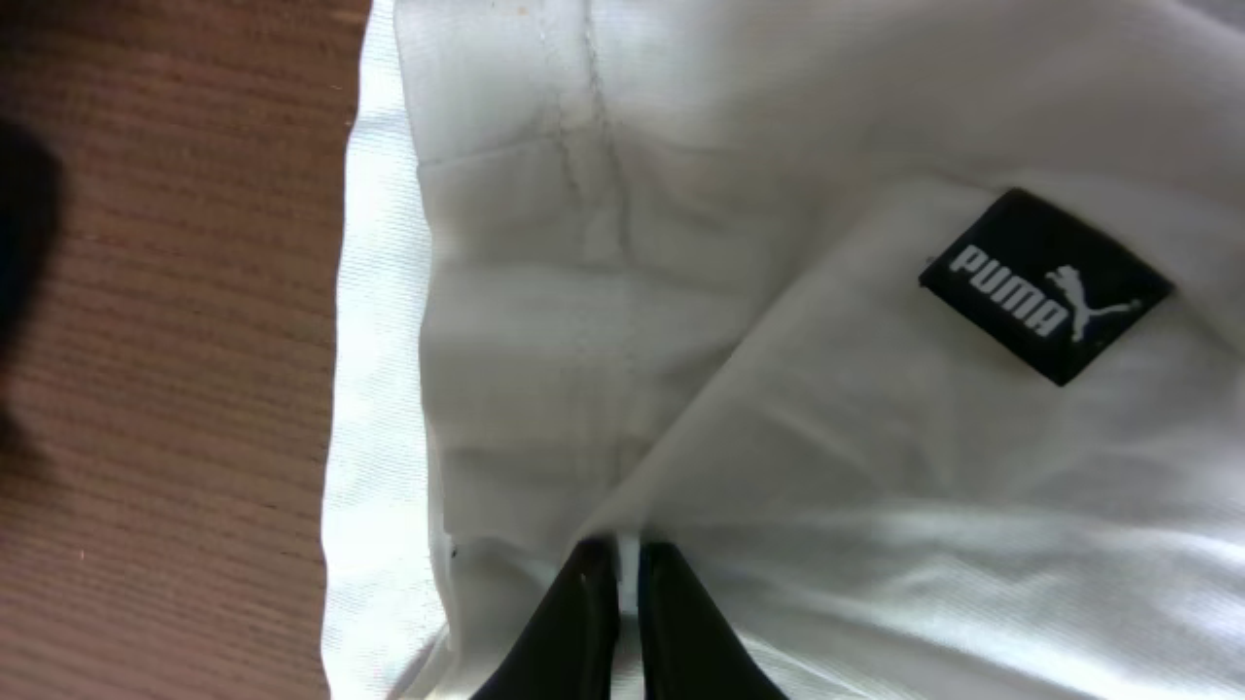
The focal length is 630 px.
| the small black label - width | 0.023 m |
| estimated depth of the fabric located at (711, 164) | 0.081 m |
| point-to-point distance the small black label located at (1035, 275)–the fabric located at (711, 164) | 0.044 m |
